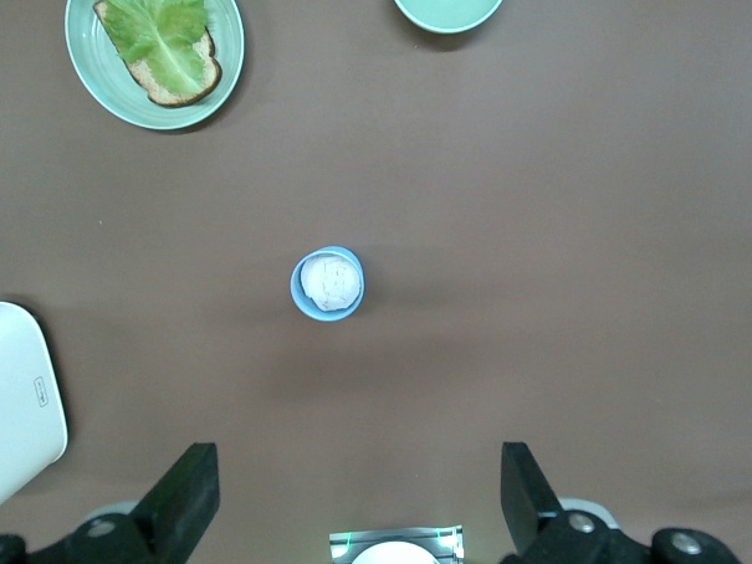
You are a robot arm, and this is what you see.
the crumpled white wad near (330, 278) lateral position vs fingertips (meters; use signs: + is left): 0.062
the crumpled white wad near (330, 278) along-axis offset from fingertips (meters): 0.403
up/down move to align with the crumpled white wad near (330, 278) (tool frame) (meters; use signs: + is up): 0.018
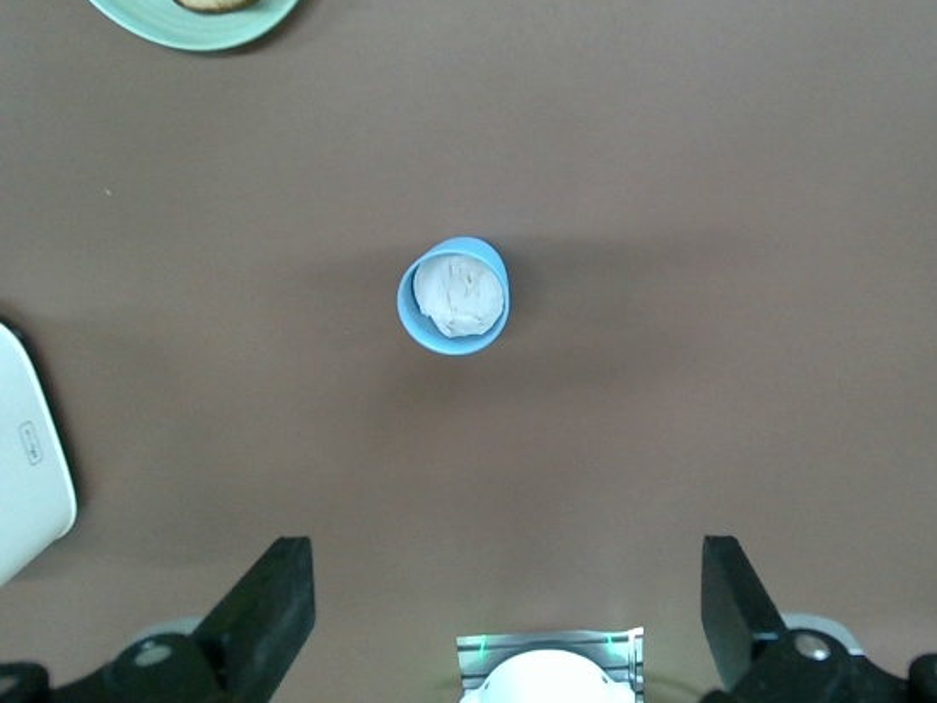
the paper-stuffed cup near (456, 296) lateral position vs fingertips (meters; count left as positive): 0.064
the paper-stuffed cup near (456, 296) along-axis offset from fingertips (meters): 0.352
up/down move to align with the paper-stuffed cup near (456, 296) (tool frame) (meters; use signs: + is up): 0.035
